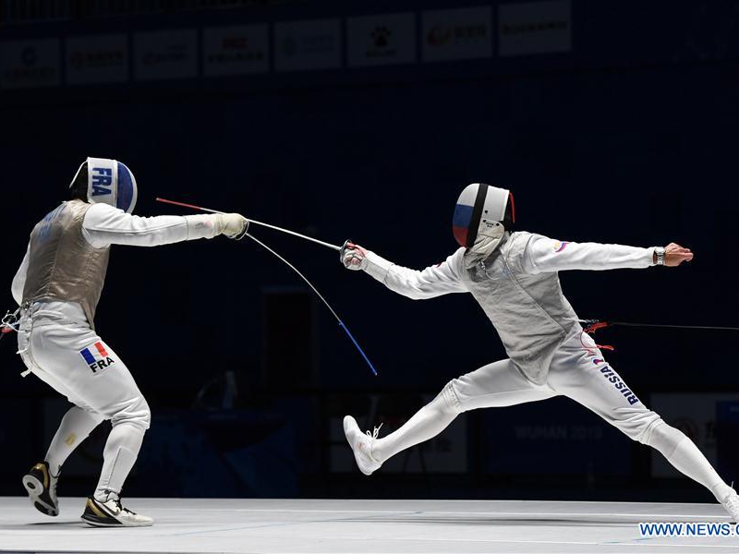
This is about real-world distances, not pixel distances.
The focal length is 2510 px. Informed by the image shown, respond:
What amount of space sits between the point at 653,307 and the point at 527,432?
427 cm

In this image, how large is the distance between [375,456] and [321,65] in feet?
49.7

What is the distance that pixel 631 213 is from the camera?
2324 cm

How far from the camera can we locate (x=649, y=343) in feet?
76.2

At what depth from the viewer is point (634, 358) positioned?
2331cm

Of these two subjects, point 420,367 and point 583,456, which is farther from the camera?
point 420,367

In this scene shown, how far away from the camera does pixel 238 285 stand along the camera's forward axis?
25.6 meters

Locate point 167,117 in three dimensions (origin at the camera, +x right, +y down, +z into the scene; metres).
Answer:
(-2.09, -1.65, 26.01)

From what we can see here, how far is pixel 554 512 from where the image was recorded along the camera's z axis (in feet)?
35.4

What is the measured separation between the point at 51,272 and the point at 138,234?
1.39 ft

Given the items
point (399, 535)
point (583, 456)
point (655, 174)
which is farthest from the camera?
point (655, 174)

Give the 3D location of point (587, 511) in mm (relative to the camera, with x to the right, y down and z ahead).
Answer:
(941, 1017, 10868)

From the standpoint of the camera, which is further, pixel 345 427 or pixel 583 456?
pixel 583 456

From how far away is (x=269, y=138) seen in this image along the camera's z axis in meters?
25.5

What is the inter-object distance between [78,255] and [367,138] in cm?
1554

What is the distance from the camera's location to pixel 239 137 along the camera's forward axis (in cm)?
2569

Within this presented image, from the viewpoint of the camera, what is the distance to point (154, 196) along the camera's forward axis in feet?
84.9

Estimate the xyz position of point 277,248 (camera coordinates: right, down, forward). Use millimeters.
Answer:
(-928, -285, 25375)

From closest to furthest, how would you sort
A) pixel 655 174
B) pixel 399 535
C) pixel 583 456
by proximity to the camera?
pixel 399 535, pixel 583 456, pixel 655 174

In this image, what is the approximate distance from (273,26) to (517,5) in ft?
9.43

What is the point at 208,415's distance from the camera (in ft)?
52.4

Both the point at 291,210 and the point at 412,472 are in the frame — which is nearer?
the point at 412,472

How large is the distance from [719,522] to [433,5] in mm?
14542
